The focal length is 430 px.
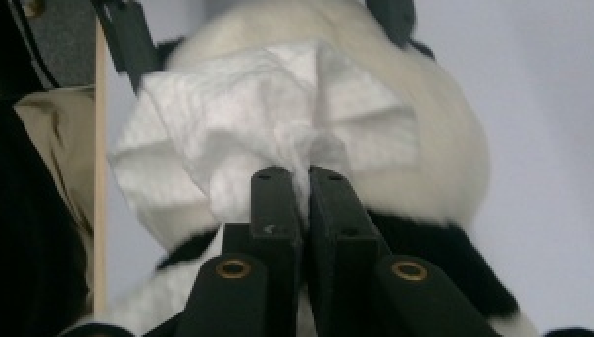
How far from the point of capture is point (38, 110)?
35.7 cm

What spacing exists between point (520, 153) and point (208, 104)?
205mm

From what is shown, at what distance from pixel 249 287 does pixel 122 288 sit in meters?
0.178

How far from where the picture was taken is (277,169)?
0.360 feet

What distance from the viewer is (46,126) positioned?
0.345 meters

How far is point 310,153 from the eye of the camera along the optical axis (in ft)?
0.379

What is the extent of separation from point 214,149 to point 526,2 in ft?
0.888

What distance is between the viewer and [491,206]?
243mm

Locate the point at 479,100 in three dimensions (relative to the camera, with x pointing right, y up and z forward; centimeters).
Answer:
(10.8, 4.0, 26.6)

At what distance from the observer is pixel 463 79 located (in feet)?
0.890

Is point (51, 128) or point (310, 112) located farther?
point (51, 128)

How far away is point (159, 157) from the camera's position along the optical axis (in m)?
0.129

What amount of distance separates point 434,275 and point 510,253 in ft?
0.617

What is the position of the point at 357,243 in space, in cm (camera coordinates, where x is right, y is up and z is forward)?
(1.0, -1.3, 7.5)

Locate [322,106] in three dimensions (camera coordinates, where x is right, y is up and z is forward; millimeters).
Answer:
(8, 19, 134)

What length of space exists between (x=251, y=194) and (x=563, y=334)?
57 millimetres

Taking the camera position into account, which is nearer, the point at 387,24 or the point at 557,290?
the point at 387,24

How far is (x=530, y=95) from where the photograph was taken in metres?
0.270

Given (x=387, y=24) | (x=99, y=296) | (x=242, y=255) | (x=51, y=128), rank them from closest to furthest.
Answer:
1. (x=242, y=255)
2. (x=387, y=24)
3. (x=99, y=296)
4. (x=51, y=128)

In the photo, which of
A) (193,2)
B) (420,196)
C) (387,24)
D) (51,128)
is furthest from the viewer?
(51,128)

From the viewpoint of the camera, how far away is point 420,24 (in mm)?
286

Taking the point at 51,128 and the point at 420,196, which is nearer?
the point at 420,196

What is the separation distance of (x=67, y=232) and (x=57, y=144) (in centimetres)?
7.5
